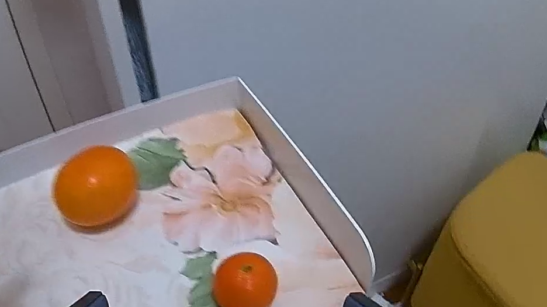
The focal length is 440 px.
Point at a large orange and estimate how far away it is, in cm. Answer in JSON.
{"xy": [96, 185], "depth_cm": 28.2}
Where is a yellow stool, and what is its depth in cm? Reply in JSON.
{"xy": [533, 257], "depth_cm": 60.6}
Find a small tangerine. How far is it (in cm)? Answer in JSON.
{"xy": [245, 283], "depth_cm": 23.3}
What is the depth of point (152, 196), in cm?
32.6
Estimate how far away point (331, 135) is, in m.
0.583
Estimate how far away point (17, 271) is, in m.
0.287
